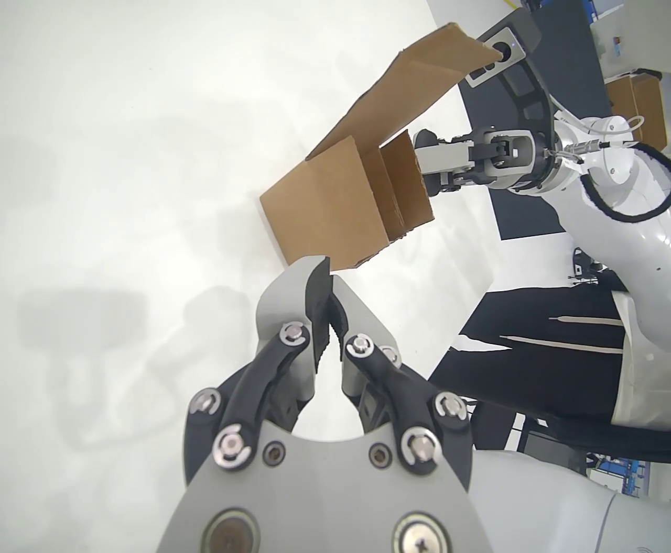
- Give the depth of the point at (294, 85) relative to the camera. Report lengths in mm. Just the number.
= 258
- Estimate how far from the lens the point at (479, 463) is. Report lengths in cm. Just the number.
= 34.0
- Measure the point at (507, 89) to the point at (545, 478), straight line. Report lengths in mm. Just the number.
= 456
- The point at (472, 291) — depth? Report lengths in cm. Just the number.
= 46.9
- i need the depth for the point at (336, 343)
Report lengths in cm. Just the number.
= 27.1
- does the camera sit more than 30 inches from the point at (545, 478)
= No.
